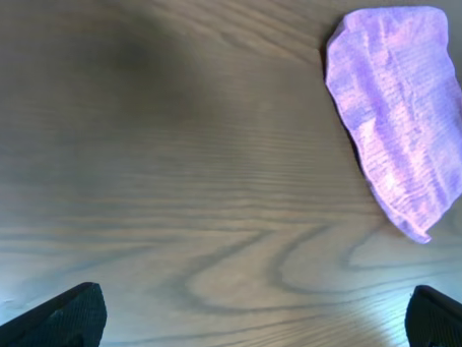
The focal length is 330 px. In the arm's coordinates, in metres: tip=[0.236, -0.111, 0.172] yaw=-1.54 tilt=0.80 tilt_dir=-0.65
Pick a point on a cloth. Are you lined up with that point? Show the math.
Cloth: at (393, 85)
Spot straight below the gripper: (117, 254)
Offset right in the picture ~ 0.337 m
Offset up in the picture ~ 0.215 m
Picture right, in the arm's axes = (cos(yaw), sin(yaw)) = (cos(-1.54), sin(-1.54)) = (0.031, -1.000)
Picture up, in the arm's axes = (-sin(yaw), cos(yaw)) = (1.000, 0.031)
Move = offset right * picture right + offset up * picture up = 0.337 * (0.031, -1.000) + 0.215 * (1.000, 0.031) = (0.225, -0.330) m
Target = tip + move = (0.236, -0.111) + (0.225, -0.330) = (0.461, -0.441) m
Distance to move = sqrt(0.225**2 + (-0.330)**2) = 0.399 m
Lined up (within 0.02 m)? 0.399 >= 0.02, so no
